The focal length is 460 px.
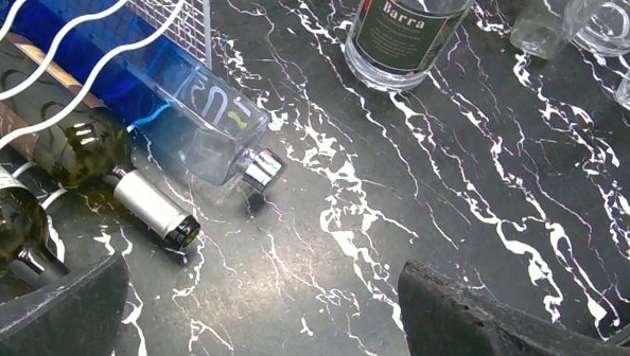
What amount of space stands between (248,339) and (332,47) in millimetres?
315

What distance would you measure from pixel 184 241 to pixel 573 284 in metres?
0.36

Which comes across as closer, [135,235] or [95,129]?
[95,129]

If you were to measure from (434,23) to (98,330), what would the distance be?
0.37 metres

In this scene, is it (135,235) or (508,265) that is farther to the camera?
(508,265)

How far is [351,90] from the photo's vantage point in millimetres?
486

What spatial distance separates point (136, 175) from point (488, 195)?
32.9 cm

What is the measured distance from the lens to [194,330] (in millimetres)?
356

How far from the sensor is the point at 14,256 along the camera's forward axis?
0.30m

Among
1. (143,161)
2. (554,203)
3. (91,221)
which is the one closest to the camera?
(91,221)

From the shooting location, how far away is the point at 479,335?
0.312ft

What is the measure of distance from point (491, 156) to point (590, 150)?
113 mm

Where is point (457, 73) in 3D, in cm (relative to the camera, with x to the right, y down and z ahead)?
(15.2, -11.2, 52.3)

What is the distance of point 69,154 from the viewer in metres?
0.33

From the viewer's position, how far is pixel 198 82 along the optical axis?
37.2cm

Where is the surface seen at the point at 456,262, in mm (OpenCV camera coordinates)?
(127, 77, 427)

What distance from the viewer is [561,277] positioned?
0.44 metres

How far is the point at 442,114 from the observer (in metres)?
0.49

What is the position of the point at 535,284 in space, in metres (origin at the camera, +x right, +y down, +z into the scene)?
(0.200, 0.098, 0.434)

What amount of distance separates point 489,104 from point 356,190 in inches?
7.29

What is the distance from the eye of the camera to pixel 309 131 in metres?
0.46

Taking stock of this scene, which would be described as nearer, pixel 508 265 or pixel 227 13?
pixel 508 265

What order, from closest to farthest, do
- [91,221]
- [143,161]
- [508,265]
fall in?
1. [91,221]
2. [143,161]
3. [508,265]
